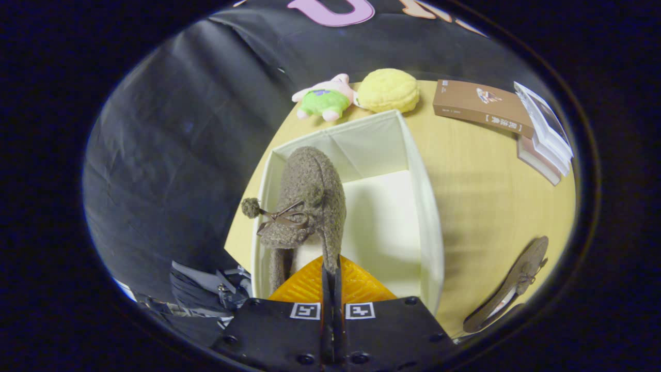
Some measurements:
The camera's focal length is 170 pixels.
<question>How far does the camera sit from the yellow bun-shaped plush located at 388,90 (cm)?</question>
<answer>31.0 centimetres</answer>
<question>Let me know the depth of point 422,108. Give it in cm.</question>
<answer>36.5 centimetres</answer>
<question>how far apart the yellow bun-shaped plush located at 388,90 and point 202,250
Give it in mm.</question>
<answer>1138 millimetres</answer>
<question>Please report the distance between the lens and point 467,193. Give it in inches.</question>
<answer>9.4 inches</answer>
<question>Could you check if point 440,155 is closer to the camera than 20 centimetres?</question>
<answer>no</answer>
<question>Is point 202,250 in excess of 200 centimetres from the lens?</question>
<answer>no</answer>
